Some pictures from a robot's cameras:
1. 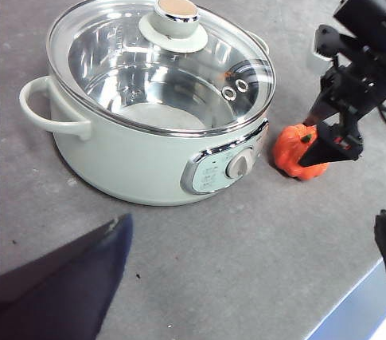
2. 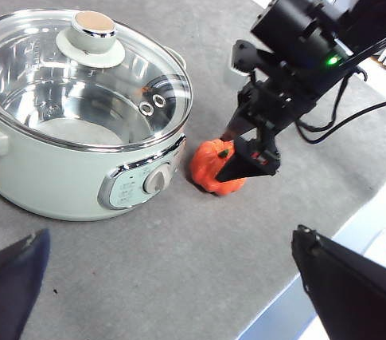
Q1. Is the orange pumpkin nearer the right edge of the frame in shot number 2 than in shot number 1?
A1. no

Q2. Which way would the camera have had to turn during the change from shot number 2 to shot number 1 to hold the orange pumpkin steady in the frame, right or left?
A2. right

